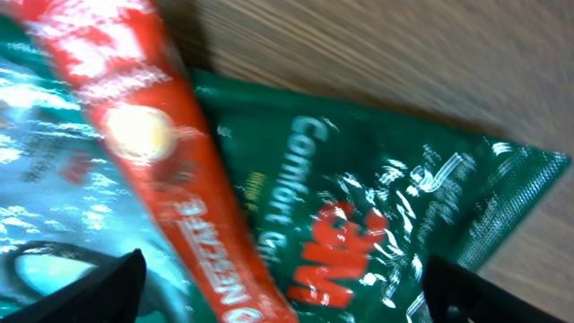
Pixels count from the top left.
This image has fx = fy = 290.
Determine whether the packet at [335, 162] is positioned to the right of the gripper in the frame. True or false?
true
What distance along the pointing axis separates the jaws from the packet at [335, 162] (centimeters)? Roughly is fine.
3 cm
